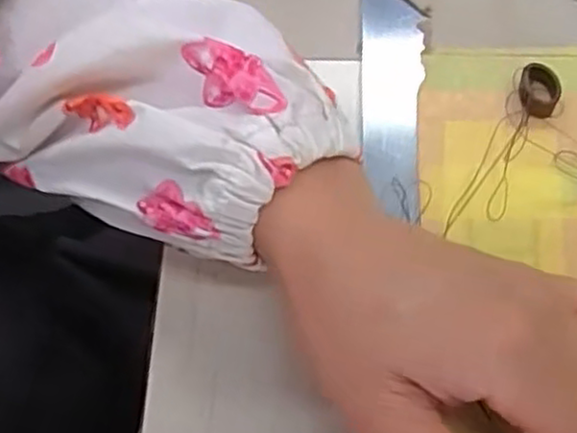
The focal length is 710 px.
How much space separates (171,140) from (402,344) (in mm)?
91

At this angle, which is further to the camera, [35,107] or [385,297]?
[35,107]

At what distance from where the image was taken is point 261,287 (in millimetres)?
269

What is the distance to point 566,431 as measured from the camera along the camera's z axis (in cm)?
17.3

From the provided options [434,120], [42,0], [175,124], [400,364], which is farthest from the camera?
[434,120]

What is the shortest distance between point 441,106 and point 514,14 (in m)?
0.057

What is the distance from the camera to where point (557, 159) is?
0.270 metres

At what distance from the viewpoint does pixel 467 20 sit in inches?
11.91

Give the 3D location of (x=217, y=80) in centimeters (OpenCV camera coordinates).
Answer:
(-2.1, -4.2, 22.3)

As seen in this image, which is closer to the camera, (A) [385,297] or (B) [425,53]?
(A) [385,297]

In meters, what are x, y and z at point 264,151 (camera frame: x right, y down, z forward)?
(-0.007, -0.019, 0.213)

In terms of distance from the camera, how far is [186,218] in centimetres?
22.2

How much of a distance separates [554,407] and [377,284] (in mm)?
57

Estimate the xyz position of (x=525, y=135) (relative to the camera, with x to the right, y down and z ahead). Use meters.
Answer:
(0.095, -0.032, 0.274)

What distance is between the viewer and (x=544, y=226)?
26.1 cm

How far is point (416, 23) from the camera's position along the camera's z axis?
0.995ft

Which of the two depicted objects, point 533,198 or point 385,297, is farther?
point 533,198

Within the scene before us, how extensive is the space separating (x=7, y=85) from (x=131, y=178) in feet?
0.195

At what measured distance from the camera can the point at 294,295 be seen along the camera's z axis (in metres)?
0.210

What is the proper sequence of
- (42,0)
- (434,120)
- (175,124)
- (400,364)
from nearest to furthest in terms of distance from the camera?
1. (400,364)
2. (175,124)
3. (42,0)
4. (434,120)

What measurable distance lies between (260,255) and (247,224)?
22 mm

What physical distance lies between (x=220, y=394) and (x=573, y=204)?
0.151 meters

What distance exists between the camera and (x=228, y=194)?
0.214 m
